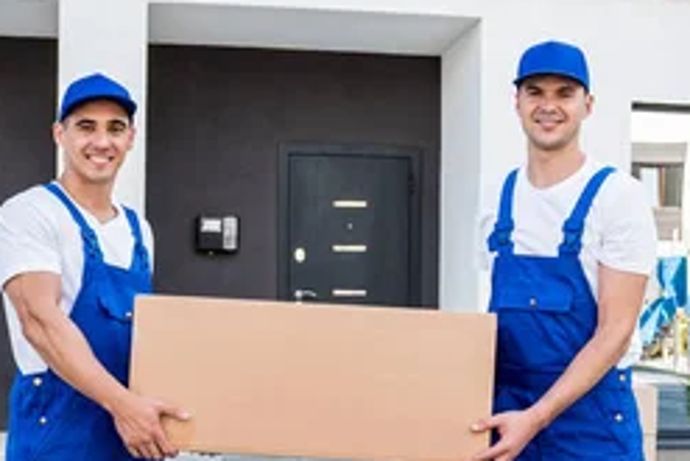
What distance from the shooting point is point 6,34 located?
31.9 feet

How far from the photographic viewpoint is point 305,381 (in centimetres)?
289

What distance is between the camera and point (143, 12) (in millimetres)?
8428

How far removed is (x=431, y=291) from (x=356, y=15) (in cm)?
241

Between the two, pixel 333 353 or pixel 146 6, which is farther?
pixel 146 6

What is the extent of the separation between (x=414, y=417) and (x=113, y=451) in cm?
70

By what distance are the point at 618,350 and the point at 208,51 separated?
7532mm

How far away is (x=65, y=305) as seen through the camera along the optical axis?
9.43ft

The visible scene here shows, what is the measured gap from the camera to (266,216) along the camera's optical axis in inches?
396

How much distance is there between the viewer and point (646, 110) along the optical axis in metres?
9.26

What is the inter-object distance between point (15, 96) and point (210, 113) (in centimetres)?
149

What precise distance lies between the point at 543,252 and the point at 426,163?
7.23 metres

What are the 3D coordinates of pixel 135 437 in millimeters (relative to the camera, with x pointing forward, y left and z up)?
(2765, 461, -454)

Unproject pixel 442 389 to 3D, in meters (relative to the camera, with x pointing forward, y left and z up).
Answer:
(2.90, -0.22, -0.36)

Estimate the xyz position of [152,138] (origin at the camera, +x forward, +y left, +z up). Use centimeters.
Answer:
(1001, 150, 71)

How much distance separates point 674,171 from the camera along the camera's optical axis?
30.3ft

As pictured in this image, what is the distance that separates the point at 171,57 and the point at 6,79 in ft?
4.15

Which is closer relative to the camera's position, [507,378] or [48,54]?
[507,378]

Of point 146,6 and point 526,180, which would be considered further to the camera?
point 146,6

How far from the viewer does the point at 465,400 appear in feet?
9.50

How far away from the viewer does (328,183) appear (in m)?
10.1
